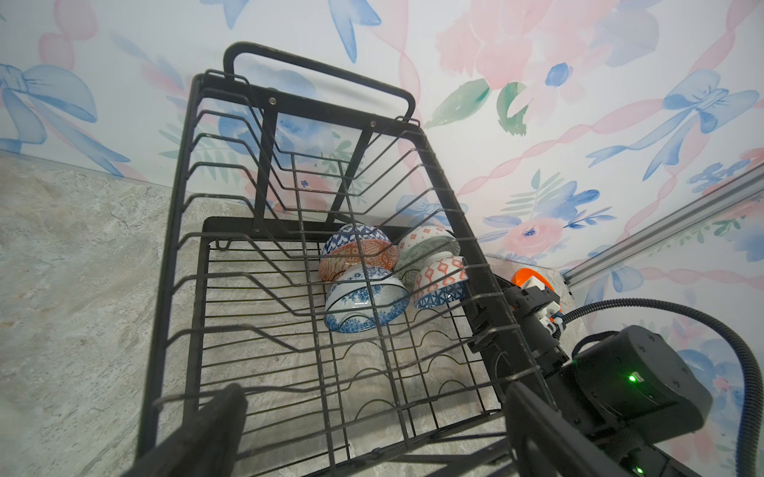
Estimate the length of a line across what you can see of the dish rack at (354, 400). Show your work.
Physical span ~ 21.4 cm
Edge pixels: (164, 247), (502, 295)
Span in pixels = sqrt((502 - 164)**2 + (295 - 247)**2) = 341 px
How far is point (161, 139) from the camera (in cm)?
36.4
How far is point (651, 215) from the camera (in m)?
0.57
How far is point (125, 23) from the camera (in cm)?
26.7
